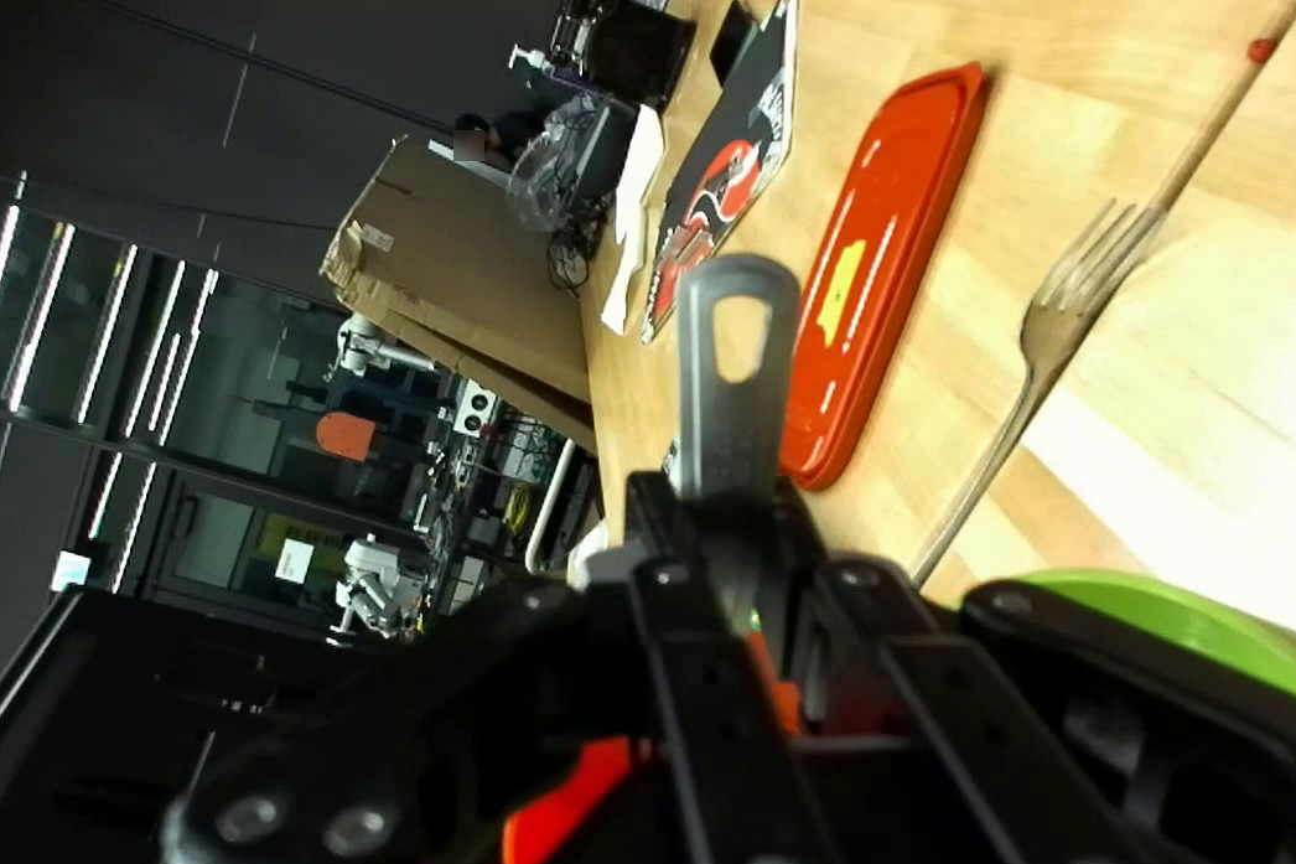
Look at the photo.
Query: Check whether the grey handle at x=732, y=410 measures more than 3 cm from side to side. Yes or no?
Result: No
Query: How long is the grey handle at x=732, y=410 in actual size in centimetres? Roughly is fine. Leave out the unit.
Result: 4
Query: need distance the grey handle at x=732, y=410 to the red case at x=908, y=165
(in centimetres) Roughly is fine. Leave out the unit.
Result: 40
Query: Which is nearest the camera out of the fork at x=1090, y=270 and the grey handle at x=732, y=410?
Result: grey handle
